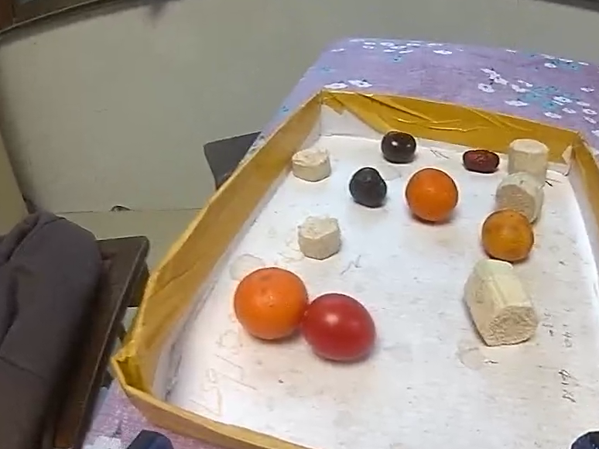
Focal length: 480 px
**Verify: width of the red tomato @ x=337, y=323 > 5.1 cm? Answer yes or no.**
No

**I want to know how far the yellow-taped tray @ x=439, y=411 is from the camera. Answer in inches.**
That's 7.7 in.

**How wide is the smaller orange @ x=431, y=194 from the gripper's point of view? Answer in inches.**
Roughly 1.3 in.

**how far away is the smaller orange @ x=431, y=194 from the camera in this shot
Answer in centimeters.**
The depth is 28.8 cm.

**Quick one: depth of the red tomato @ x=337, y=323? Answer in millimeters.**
The depth is 201 mm.

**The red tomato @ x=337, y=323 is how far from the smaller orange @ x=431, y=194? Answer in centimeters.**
Looks like 12.6 cm.

